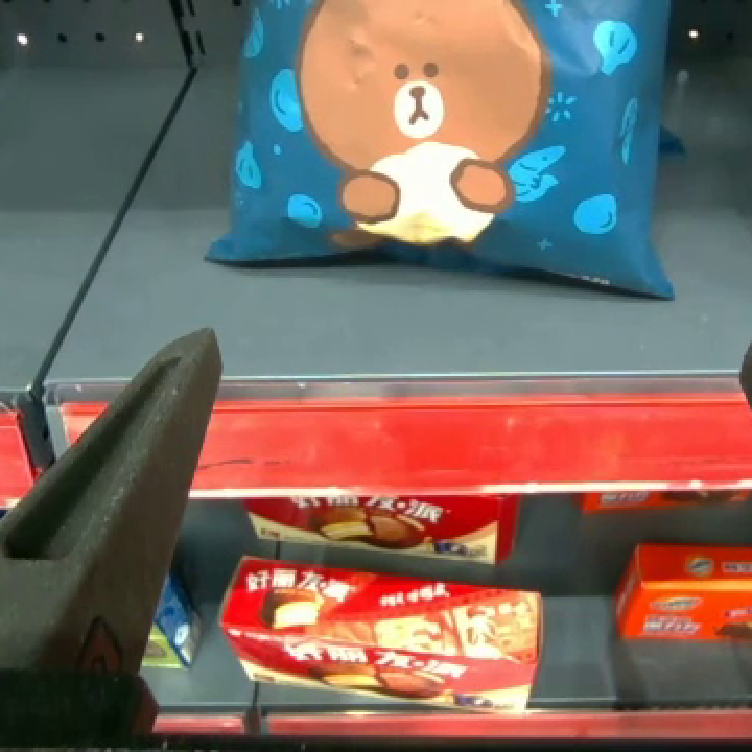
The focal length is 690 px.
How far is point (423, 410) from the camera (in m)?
0.270
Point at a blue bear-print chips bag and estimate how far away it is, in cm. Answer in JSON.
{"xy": [448, 128], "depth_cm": 24.7}
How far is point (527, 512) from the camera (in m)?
0.686
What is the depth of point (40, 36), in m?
0.431
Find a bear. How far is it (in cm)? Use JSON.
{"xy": [425, 72], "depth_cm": 23.7}
